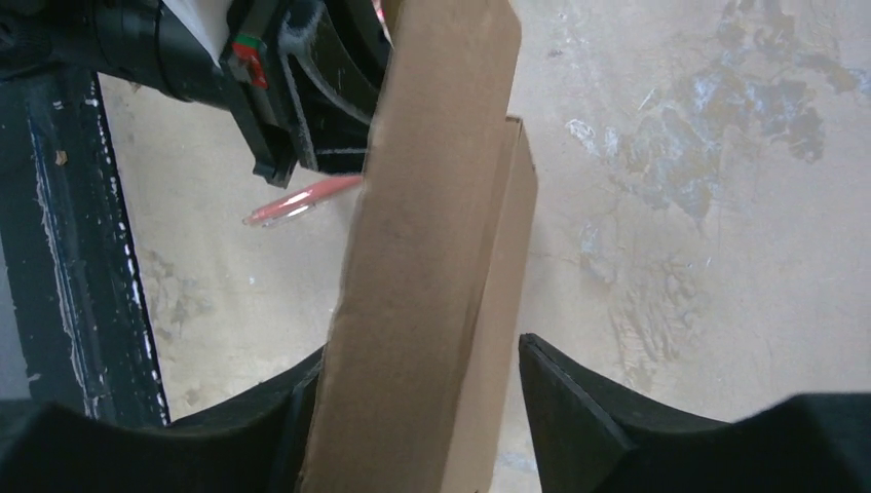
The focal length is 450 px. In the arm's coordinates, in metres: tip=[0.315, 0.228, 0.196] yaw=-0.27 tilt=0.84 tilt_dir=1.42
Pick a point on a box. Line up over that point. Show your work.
Box: at (404, 437)
Going straight down, the gripper lands at: (436, 361)
Error right in the picture ~ 0.001 m
Error up in the picture ~ -0.007 m
Picture right, in the arm's axes = (cos(yaw), sin(yaw)) = (cos(-0.27), sin(-0.27)) = (0.964, -0.267)
Picture up, in the arm's axes = (-sin(yaw), cos(yaw)) = (0.267, 0.964)
Move = error right * picture right + error up * picture up = 0.001 * (0.964, -0.267) + (-0.007) * (0.267, 0.964) = (-0.001, -0.007) m
Target = tip + move = (0.315, 0.228) + (-0.001, -0.007) = (0.314, 0.221) m
Length of the move = sqrt((-0.001)**2 + (-0.007)**2) = 0.007 m
Lined up before moving (within 0.02 m)? 0.007 < 0.02, so yes
